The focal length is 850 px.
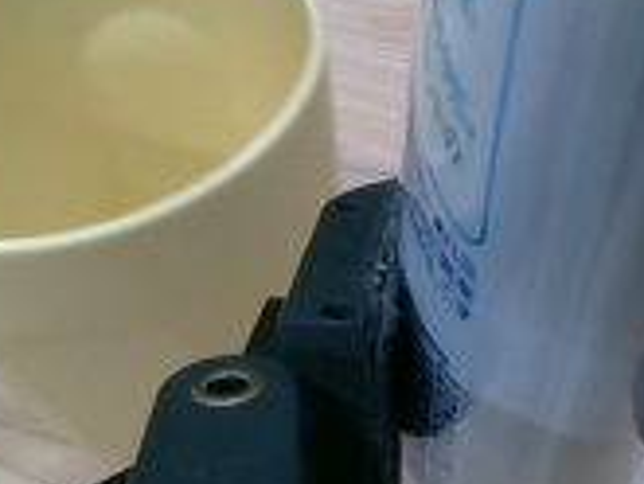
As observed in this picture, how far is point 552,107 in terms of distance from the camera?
0.194ft

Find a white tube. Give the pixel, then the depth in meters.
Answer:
[606,111], 0.057 meters

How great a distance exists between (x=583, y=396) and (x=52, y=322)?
0.298 ft

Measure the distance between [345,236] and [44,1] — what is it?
0.116m

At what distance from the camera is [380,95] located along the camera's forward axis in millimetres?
286

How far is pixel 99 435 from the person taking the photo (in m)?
0.181

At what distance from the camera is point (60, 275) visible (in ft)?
0.425

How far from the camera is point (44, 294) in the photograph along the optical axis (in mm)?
133

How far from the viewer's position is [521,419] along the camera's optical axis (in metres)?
0.077

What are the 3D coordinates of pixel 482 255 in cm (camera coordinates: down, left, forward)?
(0.1, -1.3, 7.0)

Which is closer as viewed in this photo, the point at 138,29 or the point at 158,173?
the point at 138,29

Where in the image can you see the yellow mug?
(76, 208)

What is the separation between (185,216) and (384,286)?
53 millimetres

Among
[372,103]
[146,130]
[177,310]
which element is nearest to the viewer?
[177,310]

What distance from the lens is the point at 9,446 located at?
8.79 inches

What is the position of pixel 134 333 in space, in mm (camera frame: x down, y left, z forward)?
(15, 29, 143)

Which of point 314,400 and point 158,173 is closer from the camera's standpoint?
point 314,400

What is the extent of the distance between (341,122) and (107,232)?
0.163 metres

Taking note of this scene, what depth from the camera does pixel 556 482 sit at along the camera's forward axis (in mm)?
81
